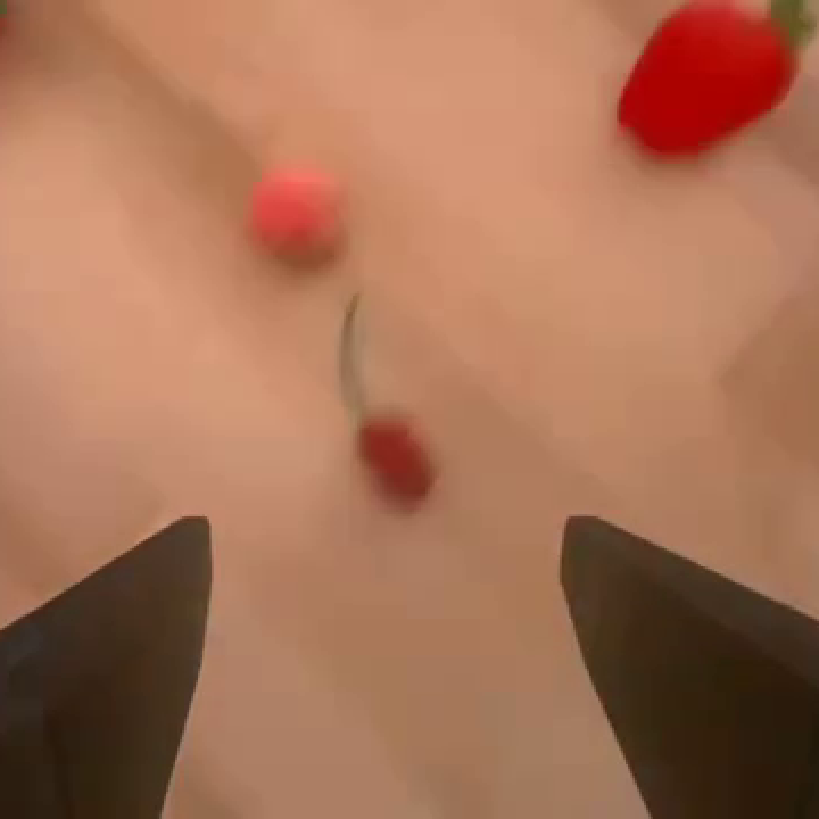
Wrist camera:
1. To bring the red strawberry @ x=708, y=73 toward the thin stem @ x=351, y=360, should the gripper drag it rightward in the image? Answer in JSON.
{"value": "no"}
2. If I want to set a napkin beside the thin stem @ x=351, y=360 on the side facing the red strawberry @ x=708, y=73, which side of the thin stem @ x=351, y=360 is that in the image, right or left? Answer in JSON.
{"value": "right"}
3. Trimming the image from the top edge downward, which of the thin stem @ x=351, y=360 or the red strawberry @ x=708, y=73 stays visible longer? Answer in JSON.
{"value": "the thin stem"}
